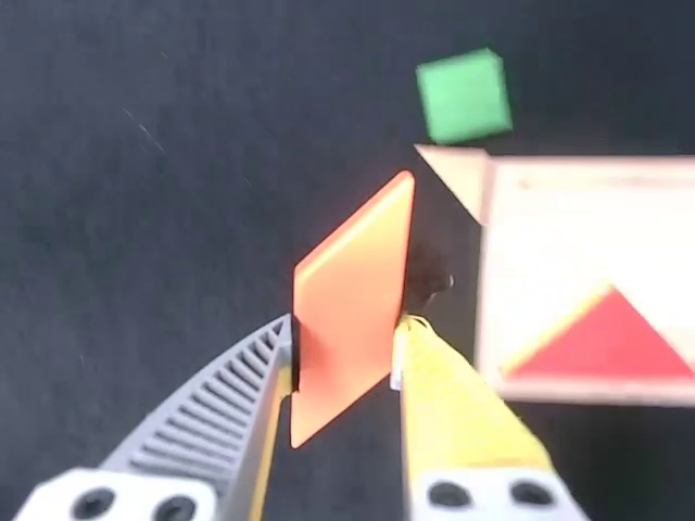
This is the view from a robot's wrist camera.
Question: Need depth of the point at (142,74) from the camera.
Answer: 24 cm

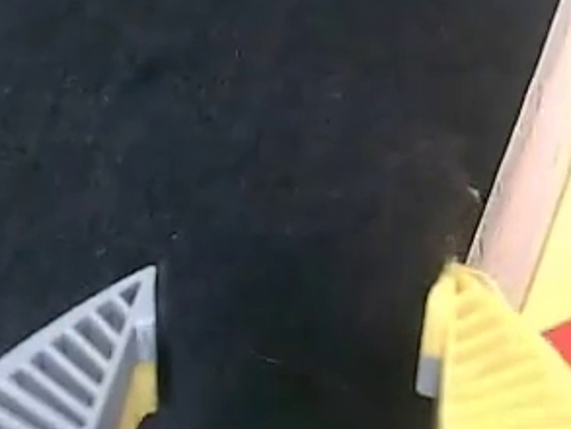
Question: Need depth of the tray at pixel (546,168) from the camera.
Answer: 18 cm

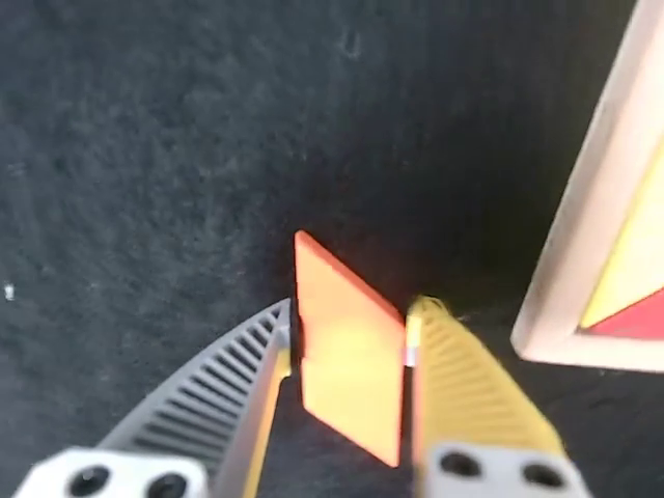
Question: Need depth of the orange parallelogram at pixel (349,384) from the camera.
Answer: 12 cm

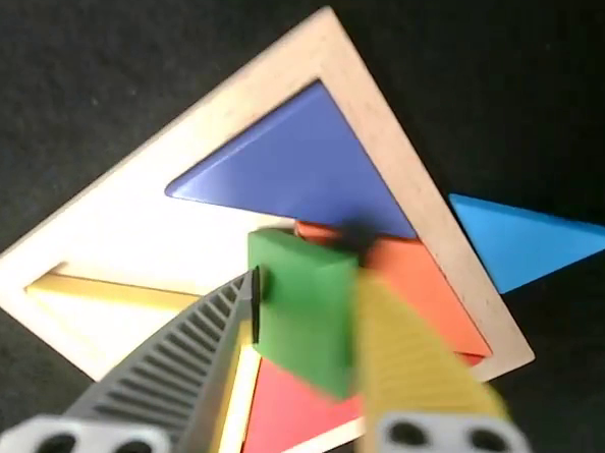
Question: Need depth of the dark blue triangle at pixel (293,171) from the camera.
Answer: 11 cm

